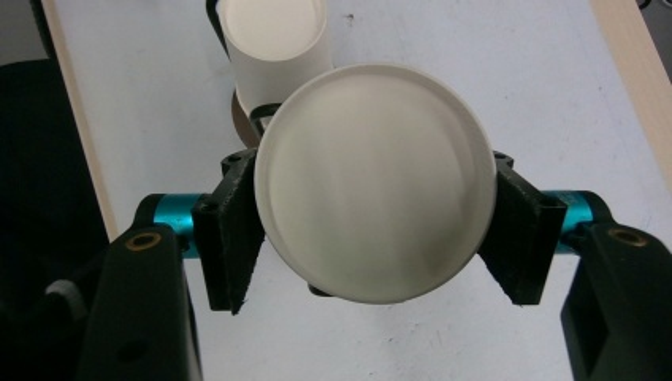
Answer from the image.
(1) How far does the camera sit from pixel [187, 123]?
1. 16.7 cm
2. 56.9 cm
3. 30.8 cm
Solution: 3.
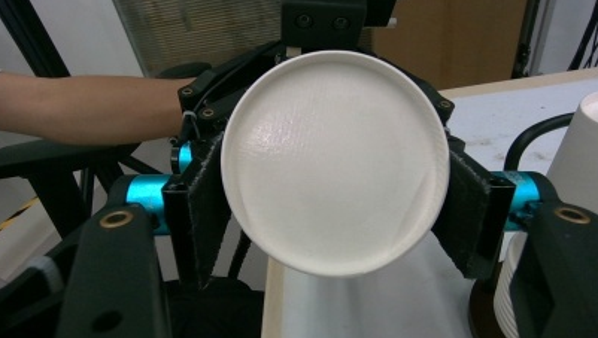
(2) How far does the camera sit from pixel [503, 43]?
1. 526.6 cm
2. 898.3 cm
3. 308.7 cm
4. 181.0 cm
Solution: 4.
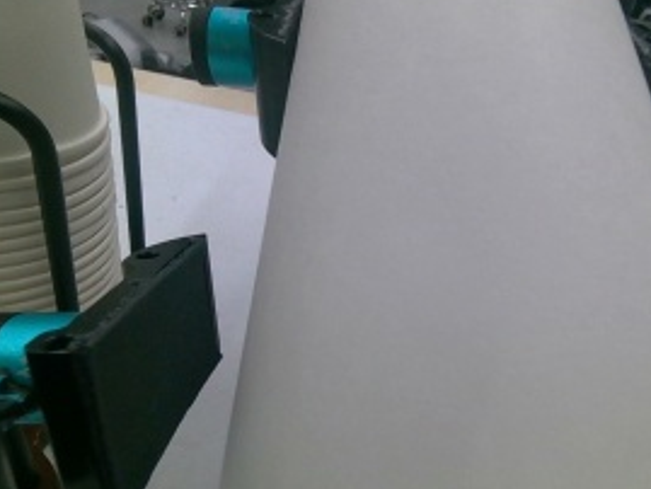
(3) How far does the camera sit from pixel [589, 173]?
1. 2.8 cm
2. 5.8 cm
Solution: 2.
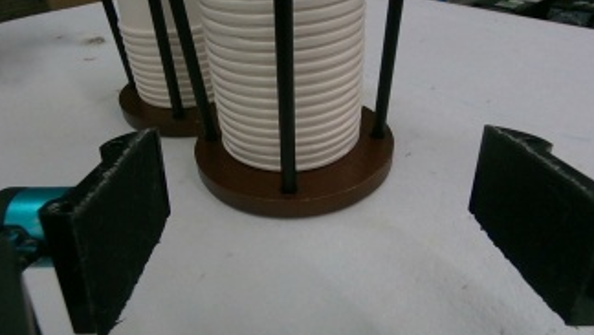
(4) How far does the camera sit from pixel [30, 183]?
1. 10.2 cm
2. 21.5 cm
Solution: 2.
